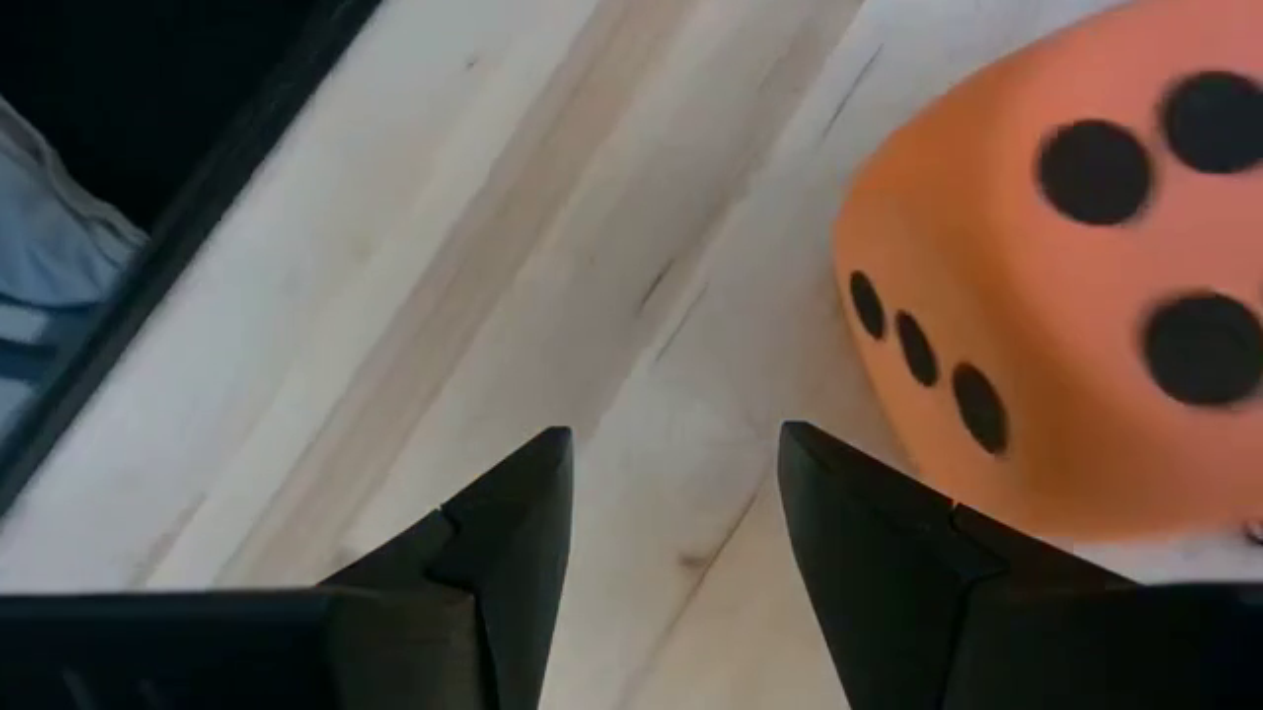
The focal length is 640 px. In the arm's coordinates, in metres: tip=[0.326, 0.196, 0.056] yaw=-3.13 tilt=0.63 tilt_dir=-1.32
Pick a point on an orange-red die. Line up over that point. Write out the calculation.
Orange-red die: pixel (1050, 243)
Going straight down, the gripper lands at: (709, 482)
Gap right in the image: about 0.054 m
Gap up in the image: about 0.028 m
Image right, in the arm's axes = (cos(yaw), sin(yaw)) = (cos(-3.13), sin(-3.13)) = (-1.000, -0.012)
Image up, in the arm's axes = (-sin(yaw), cos(yaw)) = (0.012, -1.000)
Move = gap right * image right + gap up * image up = 0.054 * (-1.000, -0.012) + 0.028 * (0.012, -1.000) = (-0.054, -0.029) m
Target = tip + move = (0.326, 0.196) + (-0.054, -0.029) = (0.272, 0.167) m
Distance to move = sqrt((-0.054)^2 + (-0.029)^2) = 0.061 m
Lined up before the move (within 0.02 m)? 0.061 >= 0.02, so no
